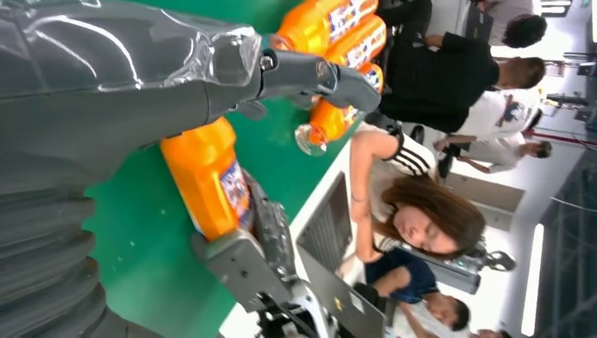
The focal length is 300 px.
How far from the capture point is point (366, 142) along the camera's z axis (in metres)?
0.74

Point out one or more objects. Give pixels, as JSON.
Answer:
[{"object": "bottle", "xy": [205, 180]}]
